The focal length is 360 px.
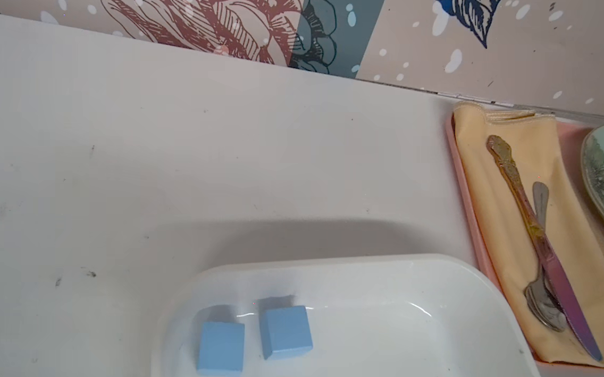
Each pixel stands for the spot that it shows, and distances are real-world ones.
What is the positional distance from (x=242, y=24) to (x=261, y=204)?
0.21m

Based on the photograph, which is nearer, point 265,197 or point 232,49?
point 265,197

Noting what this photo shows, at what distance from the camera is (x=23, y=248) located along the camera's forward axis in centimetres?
25.2

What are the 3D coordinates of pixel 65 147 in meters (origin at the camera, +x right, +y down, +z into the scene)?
(-0.215, -0.035, 0.304)

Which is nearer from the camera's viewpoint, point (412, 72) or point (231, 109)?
point (231, 109)

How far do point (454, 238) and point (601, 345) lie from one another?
140 millimetres

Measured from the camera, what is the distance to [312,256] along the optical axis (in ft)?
1.04

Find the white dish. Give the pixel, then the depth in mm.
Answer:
(355, 262), 252 mm

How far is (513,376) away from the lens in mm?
259

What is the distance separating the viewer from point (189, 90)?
0.38 metres

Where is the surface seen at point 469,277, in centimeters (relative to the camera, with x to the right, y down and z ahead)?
(12.1, 6.3, 27.8)

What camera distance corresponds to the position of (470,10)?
0.44m

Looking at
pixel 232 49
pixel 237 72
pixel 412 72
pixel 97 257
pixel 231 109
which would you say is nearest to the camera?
pixel 97 257

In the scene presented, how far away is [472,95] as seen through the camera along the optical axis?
1.715ft

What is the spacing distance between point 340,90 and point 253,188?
0.556 ft

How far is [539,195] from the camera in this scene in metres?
0.42

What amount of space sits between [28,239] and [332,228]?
25.6 cm

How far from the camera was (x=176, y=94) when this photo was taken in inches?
14.54
